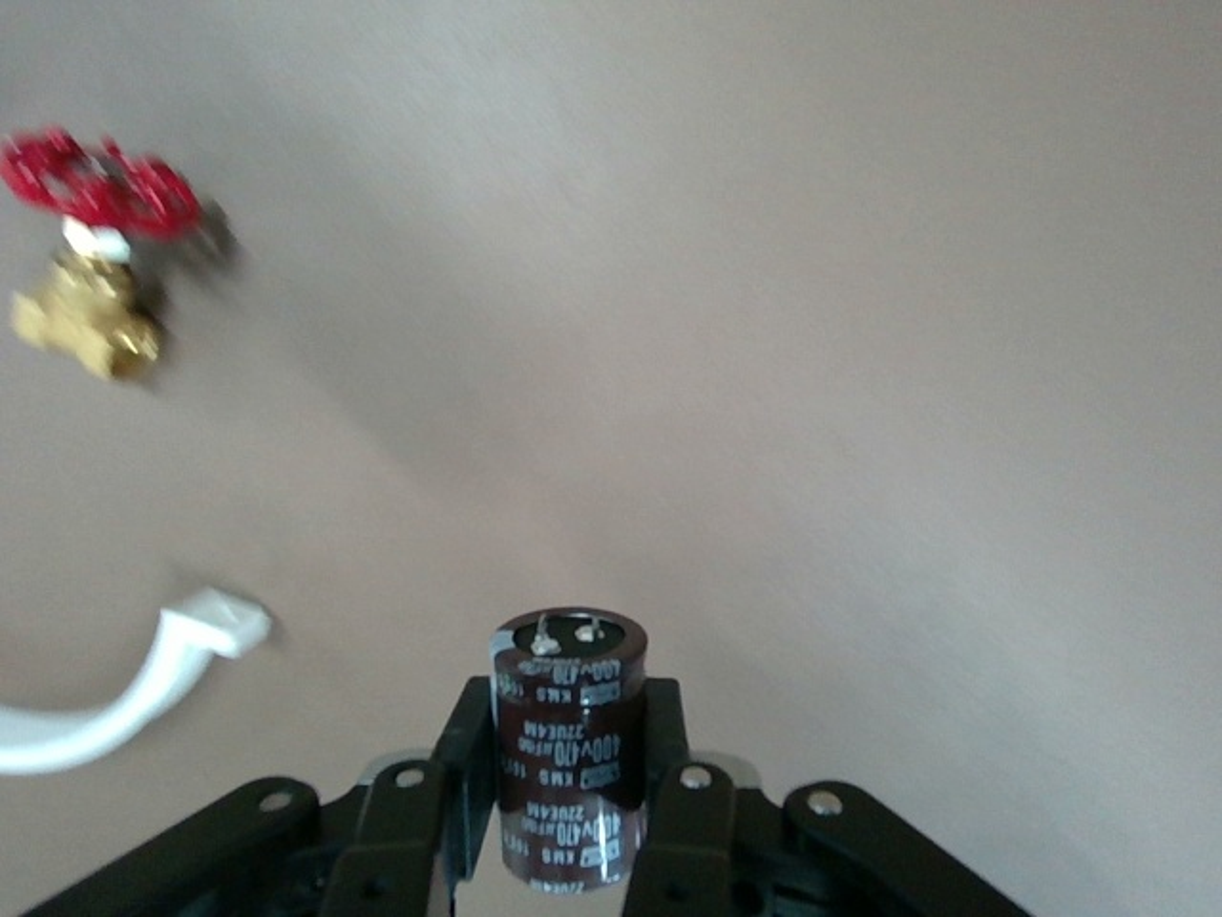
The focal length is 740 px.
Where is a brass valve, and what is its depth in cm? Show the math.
Position in the image: (83, 314)
Endpoints: (71, 354), (116, 262)
Size in pixels = sqrt((116 - 71)^2 + (354 - 262)^2) = 102 px
Real size ≈ 3.6 cm
Depth = focal length * real size / size in pixels = 740 * 3.6 / 102 = 26.1 cm
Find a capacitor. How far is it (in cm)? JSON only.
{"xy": [566, 663], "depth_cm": 13.1}
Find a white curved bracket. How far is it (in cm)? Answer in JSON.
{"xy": [214, 621], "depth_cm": 26.7}
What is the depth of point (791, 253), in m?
0.26
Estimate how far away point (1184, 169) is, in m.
0.24
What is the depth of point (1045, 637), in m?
0.28
